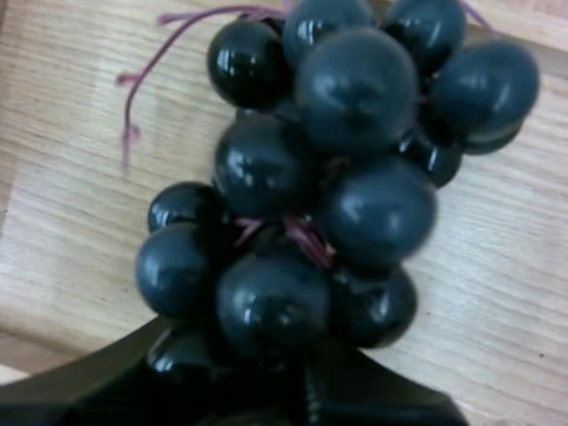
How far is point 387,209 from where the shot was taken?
71 millimetres

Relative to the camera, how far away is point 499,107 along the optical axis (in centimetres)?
7.3

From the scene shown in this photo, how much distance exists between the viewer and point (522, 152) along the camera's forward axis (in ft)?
0.370

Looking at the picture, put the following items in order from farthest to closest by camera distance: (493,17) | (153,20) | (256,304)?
(153,20) → (493,17) → (256,304)

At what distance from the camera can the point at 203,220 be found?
8.6 centimetres

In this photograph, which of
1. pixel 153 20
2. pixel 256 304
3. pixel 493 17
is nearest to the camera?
pixel 256 304

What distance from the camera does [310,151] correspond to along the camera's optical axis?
7.7 centimetres

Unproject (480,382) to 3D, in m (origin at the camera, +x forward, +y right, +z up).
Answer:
(0.120, 0.069, -0.059)

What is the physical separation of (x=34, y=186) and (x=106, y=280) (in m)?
0.043

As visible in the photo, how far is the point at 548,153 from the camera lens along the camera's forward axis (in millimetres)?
112

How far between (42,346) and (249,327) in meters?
0.108

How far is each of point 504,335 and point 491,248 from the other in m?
0.031

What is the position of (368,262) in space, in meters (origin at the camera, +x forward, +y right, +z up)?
(0.078, 0.019, -0.010)

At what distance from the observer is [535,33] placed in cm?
9.6

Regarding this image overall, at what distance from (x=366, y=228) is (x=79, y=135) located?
108mm

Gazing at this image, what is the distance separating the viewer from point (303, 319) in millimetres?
67

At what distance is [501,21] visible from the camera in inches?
3.79

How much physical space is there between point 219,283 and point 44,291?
0.310ft

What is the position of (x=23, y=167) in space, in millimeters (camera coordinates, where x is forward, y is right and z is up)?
(124, -96, 18)

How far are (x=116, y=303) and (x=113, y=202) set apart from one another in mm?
37

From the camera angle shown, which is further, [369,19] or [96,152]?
[96,152]

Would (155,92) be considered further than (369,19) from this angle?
Yes

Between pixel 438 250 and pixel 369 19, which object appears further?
pixel 438 250
